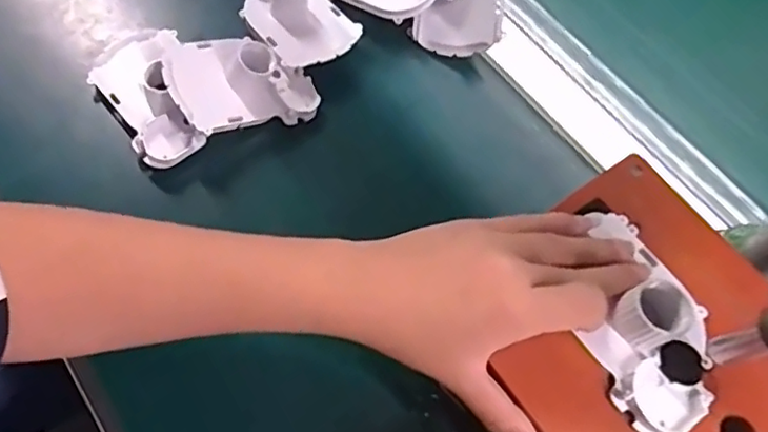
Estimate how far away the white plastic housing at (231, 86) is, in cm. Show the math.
Edges: (169, 94), (309, 77)
True span: about 9.4 cm
Span in the image = sqrt((309 - 169)^2 + (94 - 77)^2) = 141 px
Focal length: about 640 px
Depth = focal length * true span / span in the image = 640 * 9.4 / 141 = 42.7 cm
